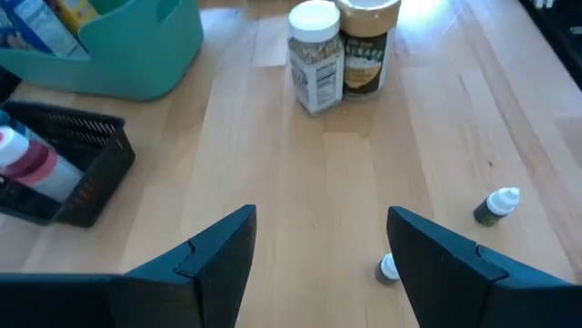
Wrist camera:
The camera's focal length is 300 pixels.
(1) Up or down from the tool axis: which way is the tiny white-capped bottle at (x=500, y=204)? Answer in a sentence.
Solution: For pointing at the tiny white-capped bottle at (x=500, y=204), the required vertical shift in the gripper's frame is down.
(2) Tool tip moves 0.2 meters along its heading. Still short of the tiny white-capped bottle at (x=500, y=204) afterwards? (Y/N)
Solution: N
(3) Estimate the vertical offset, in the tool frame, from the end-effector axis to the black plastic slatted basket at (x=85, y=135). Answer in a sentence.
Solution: For the arm to point straight at the black plastic slatted basket at (x=85, y=135), its up/down shift in the tool frame is 0.021 meters down.
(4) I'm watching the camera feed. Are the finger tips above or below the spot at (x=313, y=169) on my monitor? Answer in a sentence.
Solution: In the picture, the finger tips are below the spot at (x=313, y=169).
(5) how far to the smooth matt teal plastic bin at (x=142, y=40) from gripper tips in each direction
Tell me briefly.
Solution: 0.169 meters left, 0.075 meters up and 0.235 meters forward, gripper frame.
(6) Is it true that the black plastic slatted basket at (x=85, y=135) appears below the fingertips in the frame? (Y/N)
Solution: N.
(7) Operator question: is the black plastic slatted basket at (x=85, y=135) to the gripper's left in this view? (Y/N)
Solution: Y
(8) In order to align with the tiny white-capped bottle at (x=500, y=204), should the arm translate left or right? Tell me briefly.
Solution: Right.
